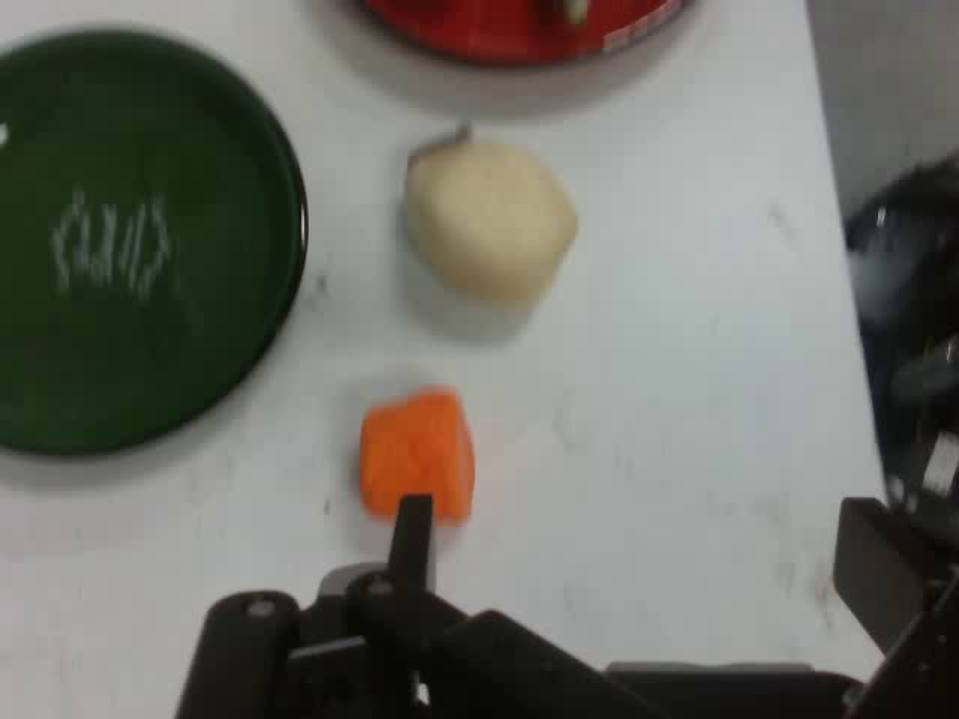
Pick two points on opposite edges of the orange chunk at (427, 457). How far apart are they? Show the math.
Real size ~ 5.5 cm
Edge pixels: (358, 457), (474, 457)
Size in the image = 474 - 358 = 116 px
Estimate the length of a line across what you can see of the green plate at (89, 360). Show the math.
Real size ~ 20.6 cm
Edge pixels: (154, 35), (154, 438)
Size in the image = 438 - 35 = 403 px
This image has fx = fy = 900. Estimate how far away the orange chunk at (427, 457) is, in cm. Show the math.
Distance from the camera = focal length * real size / size in the image = 900 * 5.5 / 116 = 42.7 cm
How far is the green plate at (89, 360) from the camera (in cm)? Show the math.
Distance from the camera = focal length * real size / size in the image = 900 * 20.6 / 403 = 46.0 cm
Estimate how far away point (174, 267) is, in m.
0.468
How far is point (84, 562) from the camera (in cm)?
45.5
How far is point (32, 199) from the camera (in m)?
0.472
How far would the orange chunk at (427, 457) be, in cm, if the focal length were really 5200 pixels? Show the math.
Distance from the camera = focal length * real size / size in the image = 5200 * 5.5 / 116 = 246.6 cm
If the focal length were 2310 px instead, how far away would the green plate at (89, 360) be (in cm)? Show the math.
Distance from the camera = focal length * real size / size in the image = 2310 * 20.6 / 403 = 118.1 cm
